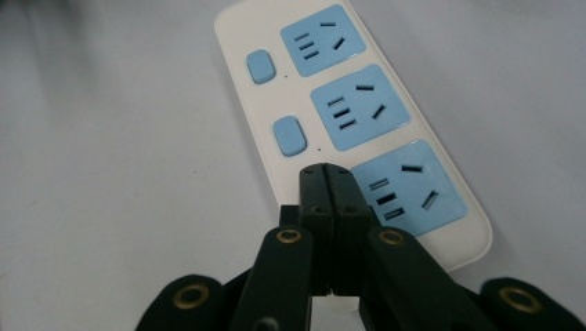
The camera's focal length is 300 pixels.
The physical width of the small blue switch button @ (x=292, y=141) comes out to 11 millimeters.
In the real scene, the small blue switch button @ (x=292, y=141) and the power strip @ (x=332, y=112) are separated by 22 millimeters, point to point.
